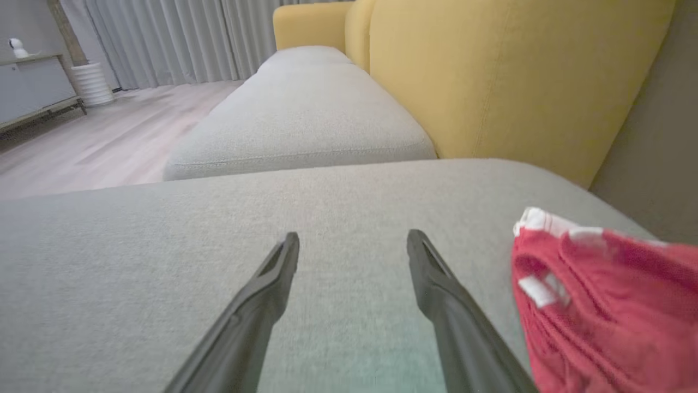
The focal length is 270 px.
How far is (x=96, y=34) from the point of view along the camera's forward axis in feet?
8.749

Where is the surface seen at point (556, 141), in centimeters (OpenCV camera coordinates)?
(35.9, -13.4, 45.9)

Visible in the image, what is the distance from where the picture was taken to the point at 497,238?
230 millimetres

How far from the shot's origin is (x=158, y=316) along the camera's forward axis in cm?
17.0

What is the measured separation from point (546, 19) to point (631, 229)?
0.311 meters

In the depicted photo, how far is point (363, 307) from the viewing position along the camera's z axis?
0.174 meters

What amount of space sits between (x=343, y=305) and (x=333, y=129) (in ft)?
1.419

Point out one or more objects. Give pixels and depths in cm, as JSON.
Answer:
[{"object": "red garment", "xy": [605, 305], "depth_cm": 14.1}, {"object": "yellow backrest", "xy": [518, 82], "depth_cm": 41.1}]

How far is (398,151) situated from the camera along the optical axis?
20.72 inches

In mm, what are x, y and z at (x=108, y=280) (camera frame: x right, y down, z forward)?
(-180, 46, 195)

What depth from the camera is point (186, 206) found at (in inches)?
10.96

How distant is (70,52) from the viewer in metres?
2.242

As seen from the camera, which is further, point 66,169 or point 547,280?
point 66,169

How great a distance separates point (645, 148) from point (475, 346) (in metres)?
0.630

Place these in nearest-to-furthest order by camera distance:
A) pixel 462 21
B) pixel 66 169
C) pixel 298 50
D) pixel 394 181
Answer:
1. pixel 394 181
2. pixel 462 21
3. pixel 66 169
4. pixel 298 50

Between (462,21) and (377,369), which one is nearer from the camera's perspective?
(377,369)

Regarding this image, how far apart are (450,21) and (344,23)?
212.8 cm

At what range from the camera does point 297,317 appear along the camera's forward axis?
0.552ft
